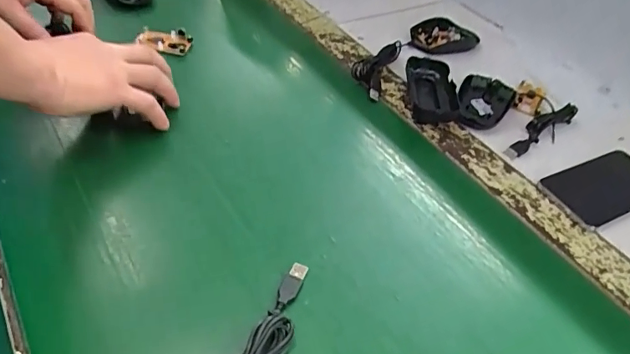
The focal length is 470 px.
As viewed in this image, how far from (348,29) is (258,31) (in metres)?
0.135

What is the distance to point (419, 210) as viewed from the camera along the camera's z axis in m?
0.436

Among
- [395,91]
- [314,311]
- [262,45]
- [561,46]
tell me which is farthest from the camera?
[561,46]

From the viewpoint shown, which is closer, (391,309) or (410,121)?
(391,309)

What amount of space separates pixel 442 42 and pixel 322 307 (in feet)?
1.462

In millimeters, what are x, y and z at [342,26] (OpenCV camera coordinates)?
(38, -211, 656)

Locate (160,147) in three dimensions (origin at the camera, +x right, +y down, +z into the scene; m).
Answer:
(-0.158, -0.030, 0.481)

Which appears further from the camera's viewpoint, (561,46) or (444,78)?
(561,46)

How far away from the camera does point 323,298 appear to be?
1.202 ft

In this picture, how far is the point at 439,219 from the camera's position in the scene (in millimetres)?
430

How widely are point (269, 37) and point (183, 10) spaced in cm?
13.5

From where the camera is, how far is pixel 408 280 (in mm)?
384

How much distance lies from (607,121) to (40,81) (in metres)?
0.609

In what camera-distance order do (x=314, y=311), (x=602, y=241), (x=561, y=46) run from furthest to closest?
(x=561, y=46), (x=602, y=241), (x=314, y=311)

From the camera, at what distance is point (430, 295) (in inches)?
14.83

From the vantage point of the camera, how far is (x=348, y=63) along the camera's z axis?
60.6cm

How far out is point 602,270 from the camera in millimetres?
407

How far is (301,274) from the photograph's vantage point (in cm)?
37.2

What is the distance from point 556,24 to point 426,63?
0.501 m

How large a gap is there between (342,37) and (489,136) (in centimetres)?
24.8

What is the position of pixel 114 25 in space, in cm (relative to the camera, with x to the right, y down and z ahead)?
(-28.7, -21.8, 67.2)

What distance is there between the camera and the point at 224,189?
50.9 cm

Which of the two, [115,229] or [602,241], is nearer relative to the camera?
[602,241]
